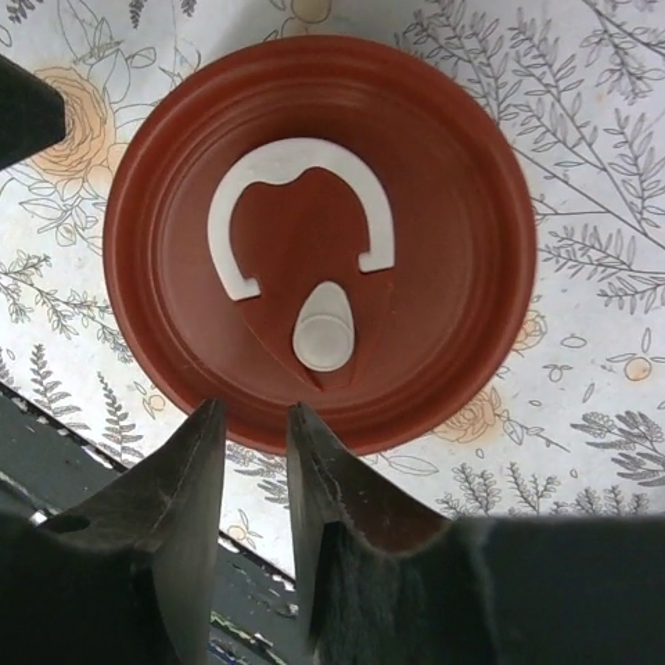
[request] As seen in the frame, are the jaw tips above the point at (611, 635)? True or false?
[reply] true
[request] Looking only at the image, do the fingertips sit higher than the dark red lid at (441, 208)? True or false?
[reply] false
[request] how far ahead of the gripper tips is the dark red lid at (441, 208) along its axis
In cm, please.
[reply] 3.8
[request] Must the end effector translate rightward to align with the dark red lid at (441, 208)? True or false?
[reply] true
